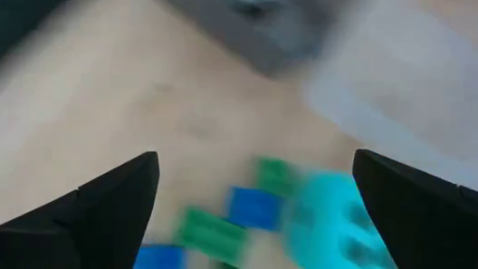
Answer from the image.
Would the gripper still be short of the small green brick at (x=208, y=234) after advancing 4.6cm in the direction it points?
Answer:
Yes
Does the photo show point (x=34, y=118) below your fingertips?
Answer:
No
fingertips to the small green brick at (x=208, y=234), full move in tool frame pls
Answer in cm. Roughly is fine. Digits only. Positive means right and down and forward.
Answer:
[-3, 13, 11]
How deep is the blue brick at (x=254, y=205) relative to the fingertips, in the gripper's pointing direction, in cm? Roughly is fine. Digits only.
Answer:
12
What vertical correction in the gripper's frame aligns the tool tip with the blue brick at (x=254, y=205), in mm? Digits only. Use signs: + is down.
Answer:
117
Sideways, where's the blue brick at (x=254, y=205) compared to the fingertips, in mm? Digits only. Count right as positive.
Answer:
14
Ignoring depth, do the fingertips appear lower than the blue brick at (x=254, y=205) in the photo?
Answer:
No
